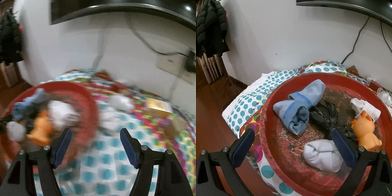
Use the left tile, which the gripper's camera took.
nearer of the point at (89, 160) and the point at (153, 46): the point at (89, 160)
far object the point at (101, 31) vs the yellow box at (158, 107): the point at (101, 31)
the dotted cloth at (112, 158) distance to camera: 6.2 inches
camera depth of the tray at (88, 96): 11.4 inches
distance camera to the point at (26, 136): 6.9 inches
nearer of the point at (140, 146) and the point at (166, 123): the point at (140, 146)
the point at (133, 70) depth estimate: 13.8 inches
